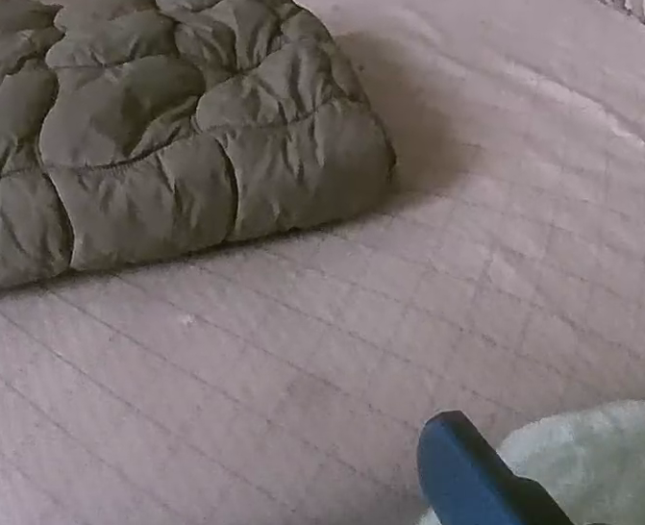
- Estimate the distance between the camera and point (16, 396). I need it in millimetres.
- 305 mm
- What is the Euclidean distance between the coat seen at (62, 137) and point (577, 148)? I need it in millimetres.
- 388 mm
- How far off is point (577, 148) from whoever took this picture? I need it in millimetres.
- 451 mm
- Which of these is closer to the viewer: point (516, 162) or the coat seen at (62, 137)?
- the coat seen at (62, 137)
- I want to know how far point (104, 383) is from point (445, 487). I need it in millimetres.
- 257 mm
- camera to point (104, 383) distance pls
I need it in millimetres.
- 314 mm
